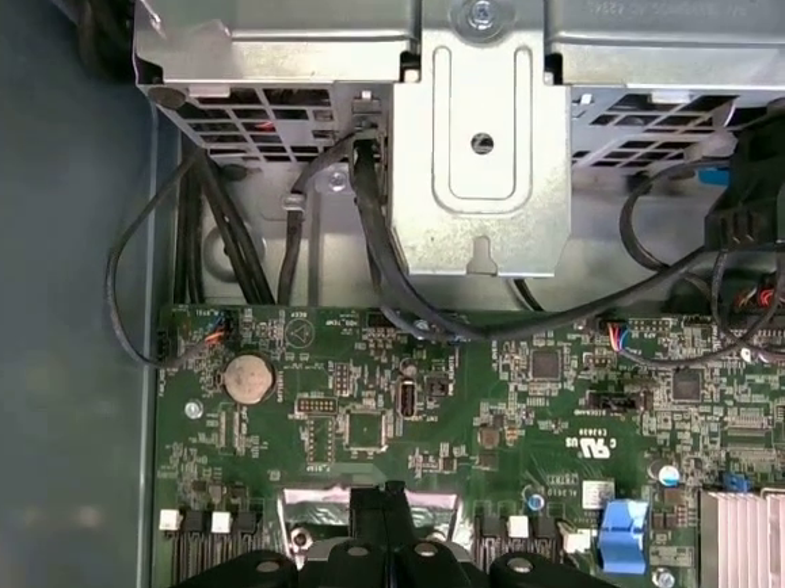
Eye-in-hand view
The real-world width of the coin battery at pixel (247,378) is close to 2.0 centimetres.
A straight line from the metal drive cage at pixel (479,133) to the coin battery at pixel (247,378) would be 13.3 centimetres long.
